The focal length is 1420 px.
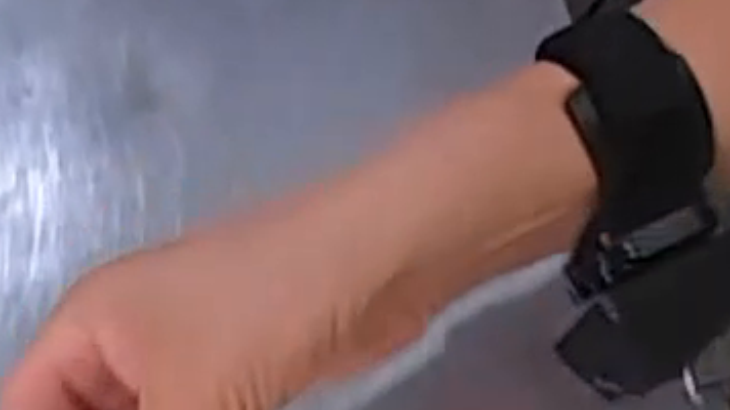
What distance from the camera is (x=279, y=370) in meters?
0.346

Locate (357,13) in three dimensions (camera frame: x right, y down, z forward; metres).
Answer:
(-0.003, -0.076, 0.570)

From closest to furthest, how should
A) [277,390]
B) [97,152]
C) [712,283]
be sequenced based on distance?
[277,390] < [712,283] < [97,152]

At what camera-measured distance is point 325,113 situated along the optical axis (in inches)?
21.93

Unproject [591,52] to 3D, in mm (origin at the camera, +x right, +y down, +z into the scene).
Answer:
(59, -40, 373)

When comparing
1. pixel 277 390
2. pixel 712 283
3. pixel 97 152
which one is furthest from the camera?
pixel 97 152

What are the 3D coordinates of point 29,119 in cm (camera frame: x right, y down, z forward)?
(-12.7, -3.2, 54.9)

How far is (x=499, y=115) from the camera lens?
1.200ft

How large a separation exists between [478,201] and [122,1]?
0.862 feet

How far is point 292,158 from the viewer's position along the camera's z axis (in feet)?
1.817

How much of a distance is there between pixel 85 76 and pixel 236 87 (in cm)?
5.8

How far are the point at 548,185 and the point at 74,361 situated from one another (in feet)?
0.415

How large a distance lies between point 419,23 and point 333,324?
236 millimetres

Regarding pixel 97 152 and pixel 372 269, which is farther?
pixel 97 152

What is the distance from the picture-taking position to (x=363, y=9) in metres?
0.570

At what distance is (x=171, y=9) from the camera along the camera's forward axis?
0.580 metres

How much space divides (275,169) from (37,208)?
90mm

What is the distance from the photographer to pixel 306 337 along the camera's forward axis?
349 mm

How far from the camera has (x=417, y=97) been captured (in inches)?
21.97

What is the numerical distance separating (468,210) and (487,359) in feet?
0.541

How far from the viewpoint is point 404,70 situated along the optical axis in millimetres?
561

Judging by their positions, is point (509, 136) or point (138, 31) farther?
point (138, 31)

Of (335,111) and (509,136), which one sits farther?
(335,111)
